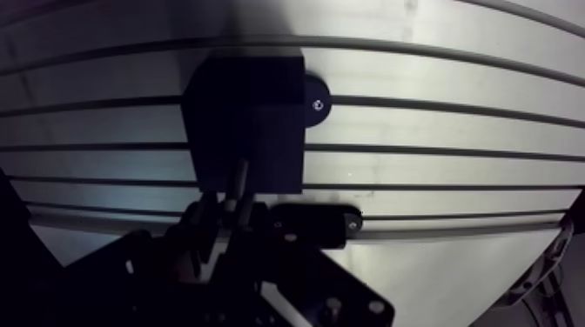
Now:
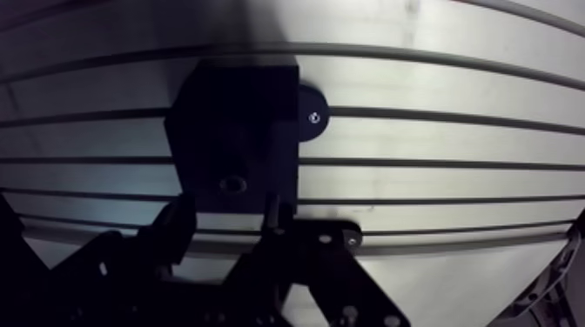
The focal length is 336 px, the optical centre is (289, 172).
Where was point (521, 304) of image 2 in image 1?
[515, 293]
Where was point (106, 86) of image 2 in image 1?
[120, 75]
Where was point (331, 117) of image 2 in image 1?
[333, 105]
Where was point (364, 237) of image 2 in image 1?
[364, 222]
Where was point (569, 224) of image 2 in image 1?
[562, 214]
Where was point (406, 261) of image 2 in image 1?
[404, 245]
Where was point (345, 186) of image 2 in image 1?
[346, 171]
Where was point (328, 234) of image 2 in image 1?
[329, 218]
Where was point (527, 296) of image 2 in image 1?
[521, 285]
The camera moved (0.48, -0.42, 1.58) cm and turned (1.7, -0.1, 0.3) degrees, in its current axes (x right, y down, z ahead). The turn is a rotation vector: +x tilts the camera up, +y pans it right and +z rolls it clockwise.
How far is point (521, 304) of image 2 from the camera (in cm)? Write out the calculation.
Same point in image 1: (515, 293)
Lens distortion: too large to triangulate
Depth ≈ 48.2 cm
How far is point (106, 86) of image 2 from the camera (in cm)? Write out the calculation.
Same point in image 1: (120, 75)
Lens distortion: too large to triangulate
Depth ≈ 23.1 cm
